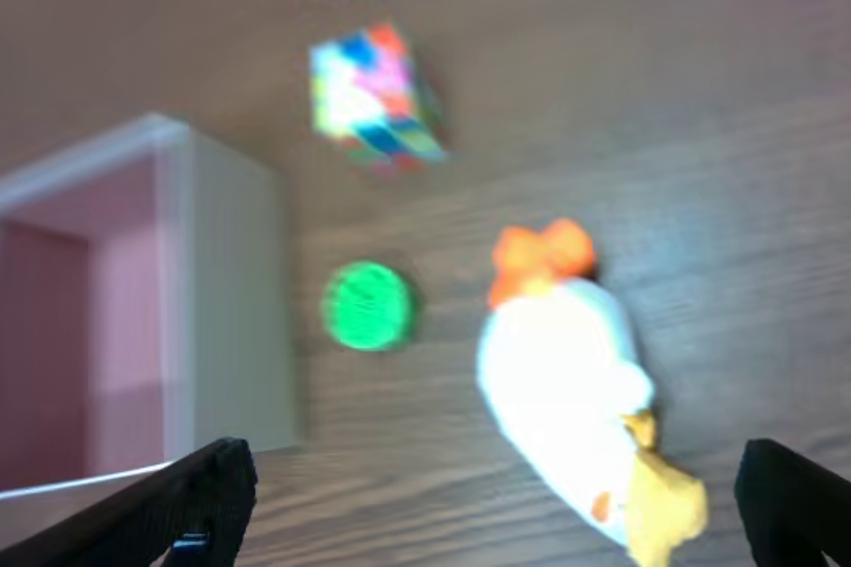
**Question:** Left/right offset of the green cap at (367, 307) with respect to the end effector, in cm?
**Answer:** About 7 cm left, I think.

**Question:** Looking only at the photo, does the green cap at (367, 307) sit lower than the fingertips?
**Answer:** No.

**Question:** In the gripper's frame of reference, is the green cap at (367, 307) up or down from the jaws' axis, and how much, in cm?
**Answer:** Shift 7 cm down.

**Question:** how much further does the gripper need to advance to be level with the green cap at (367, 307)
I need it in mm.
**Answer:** 194 mm or so.

